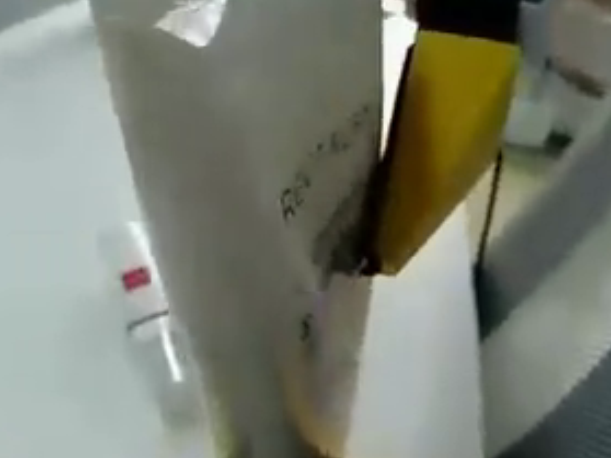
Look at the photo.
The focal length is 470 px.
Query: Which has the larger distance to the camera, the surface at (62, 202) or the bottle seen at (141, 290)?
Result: surface at (62, 202)
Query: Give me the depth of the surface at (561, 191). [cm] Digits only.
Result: 24.1
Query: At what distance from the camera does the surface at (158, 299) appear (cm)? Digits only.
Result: 21.4
